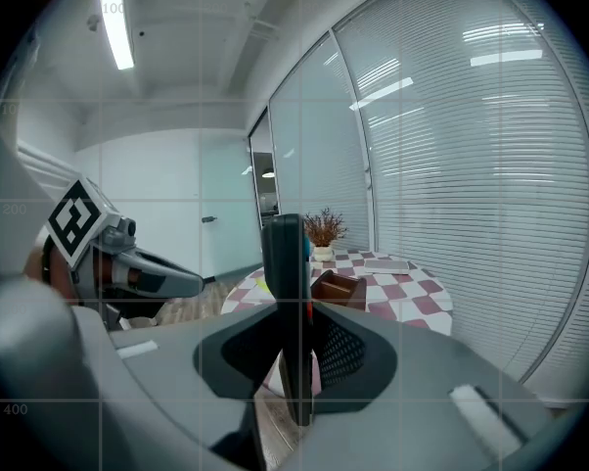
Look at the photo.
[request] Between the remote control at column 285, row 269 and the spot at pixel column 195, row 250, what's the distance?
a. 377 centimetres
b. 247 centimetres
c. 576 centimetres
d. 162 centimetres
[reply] b
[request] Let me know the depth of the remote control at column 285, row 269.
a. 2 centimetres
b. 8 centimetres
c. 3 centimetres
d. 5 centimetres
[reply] b
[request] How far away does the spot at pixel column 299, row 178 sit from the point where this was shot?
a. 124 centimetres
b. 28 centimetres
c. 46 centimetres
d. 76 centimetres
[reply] a
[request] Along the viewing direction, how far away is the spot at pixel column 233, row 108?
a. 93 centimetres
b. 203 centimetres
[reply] b
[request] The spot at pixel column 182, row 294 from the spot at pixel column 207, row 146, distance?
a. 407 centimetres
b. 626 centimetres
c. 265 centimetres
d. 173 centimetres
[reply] c
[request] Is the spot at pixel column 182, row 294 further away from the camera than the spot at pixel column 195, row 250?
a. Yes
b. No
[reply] b
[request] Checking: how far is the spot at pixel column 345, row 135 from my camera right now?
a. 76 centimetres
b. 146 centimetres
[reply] a
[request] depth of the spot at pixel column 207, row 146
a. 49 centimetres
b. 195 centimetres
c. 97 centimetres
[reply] b
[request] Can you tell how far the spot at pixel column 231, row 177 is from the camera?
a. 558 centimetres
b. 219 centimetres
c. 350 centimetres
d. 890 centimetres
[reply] b
